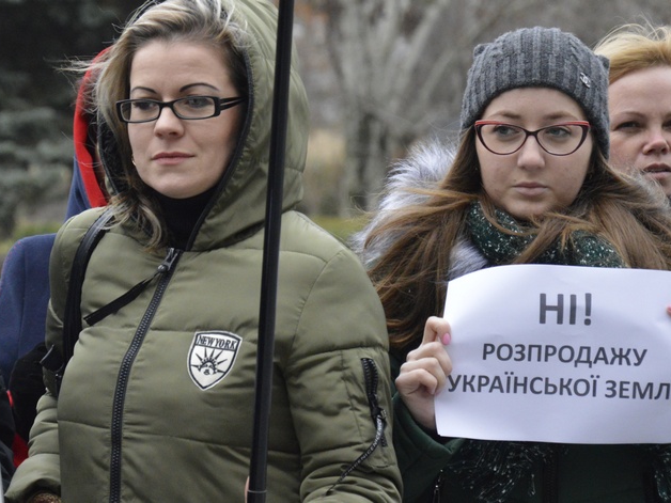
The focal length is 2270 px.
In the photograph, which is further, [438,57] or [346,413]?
[438,57]

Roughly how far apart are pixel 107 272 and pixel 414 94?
1569 inches

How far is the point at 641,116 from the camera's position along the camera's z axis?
23.4ft

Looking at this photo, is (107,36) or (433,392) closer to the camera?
(433,392)

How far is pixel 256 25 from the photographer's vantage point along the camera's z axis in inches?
204

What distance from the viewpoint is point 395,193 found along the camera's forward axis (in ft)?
19.7

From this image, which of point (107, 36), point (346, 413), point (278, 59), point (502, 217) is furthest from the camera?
point (107, 36)

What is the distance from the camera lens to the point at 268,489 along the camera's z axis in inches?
184

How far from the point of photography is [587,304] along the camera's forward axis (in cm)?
521

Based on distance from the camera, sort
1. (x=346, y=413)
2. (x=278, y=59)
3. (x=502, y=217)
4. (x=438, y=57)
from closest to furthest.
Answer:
(x=278, y=59)
(x=346, y=413)
(x=502, y=217)
(x=438, y=57)

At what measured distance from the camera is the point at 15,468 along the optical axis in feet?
20.9

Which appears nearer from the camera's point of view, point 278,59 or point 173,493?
point 278,59

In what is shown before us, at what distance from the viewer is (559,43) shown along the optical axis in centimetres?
558

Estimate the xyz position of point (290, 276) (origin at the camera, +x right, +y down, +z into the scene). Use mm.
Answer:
(-96, 52, 4801)

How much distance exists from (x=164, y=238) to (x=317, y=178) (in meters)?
43.6

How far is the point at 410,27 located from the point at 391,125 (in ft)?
7.84

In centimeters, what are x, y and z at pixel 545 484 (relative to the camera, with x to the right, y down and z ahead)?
(49, 54, 527)

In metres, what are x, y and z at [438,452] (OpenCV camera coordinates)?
(0.23, 0.45, 5.06)

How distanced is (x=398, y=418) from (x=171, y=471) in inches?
26.4

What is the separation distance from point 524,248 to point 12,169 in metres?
25.6

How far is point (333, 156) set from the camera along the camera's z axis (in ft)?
167

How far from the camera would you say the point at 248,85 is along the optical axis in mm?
5044

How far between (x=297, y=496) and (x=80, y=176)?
10.2 feet
